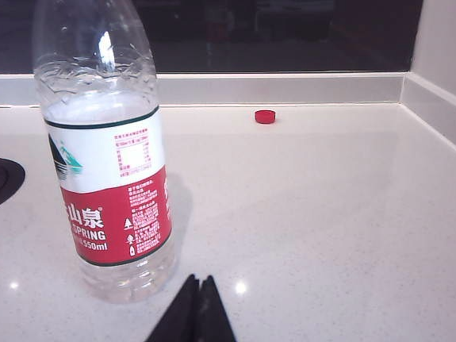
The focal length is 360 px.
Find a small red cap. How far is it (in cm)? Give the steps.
Pixel: (264, 116)
Edges: (254, 116), (274, 116)
Size in the image = 274 - 254 = 20 px
True size ≈ 3.1 cm
Depth = focal length · true size / size in the image = 360 · 3.1 / 20 = 55.8 cm
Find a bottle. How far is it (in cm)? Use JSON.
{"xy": [94, 71], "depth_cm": 18.5}
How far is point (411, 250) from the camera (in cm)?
29.2
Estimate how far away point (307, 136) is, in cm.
51.8
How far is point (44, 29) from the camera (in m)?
0.178
